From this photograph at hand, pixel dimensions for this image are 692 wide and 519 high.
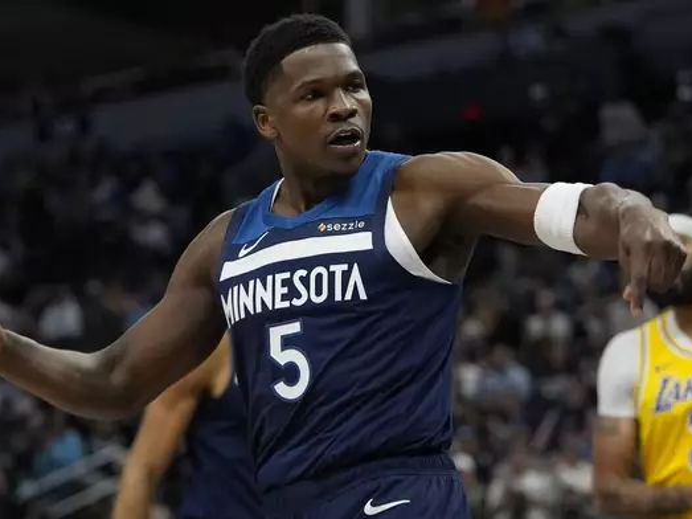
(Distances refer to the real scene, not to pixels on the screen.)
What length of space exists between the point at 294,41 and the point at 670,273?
6.21 feet

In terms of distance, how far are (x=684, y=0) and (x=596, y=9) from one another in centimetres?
103

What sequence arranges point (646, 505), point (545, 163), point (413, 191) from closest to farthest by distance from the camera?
1. point (413, 191)
2. point (646, 505)
3. point (545, 163)

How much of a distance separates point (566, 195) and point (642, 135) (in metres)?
19.3

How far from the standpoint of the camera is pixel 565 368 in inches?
761

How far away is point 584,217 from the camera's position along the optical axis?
5.39 meters

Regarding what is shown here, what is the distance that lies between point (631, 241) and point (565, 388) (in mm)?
13974

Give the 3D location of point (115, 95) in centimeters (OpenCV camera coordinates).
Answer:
(-298, -212, 3553)

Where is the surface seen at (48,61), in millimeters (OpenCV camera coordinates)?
(-4626, -3074, 42613)

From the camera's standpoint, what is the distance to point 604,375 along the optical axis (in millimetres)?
9212

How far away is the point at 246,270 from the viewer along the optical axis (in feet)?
20.9

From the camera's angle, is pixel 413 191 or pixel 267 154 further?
pixel 267 154

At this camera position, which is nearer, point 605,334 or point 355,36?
point 605,334

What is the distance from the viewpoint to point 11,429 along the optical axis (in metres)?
25.3

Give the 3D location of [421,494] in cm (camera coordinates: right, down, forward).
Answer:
(16, 51, 591)

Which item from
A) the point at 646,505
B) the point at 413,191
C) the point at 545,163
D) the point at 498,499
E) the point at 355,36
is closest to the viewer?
the point at 413,191

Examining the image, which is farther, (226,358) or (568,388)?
(568,388)

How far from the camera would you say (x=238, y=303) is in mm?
6377

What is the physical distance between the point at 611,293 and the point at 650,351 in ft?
37.6

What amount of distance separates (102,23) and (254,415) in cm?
3510

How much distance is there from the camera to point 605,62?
26213mm

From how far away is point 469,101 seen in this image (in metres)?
27.5

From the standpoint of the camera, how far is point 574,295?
21050mm
